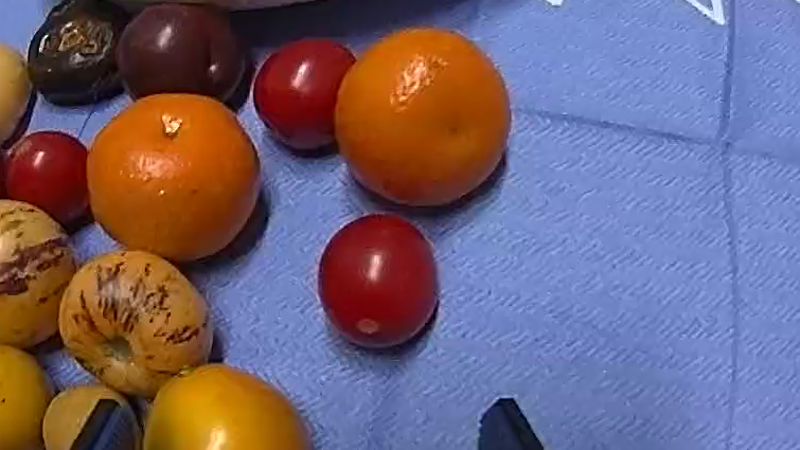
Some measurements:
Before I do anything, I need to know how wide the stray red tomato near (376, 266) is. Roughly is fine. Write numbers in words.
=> Twenty-eight millimetres.
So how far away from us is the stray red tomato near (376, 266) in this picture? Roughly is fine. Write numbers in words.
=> One hundred fifty millimetres.
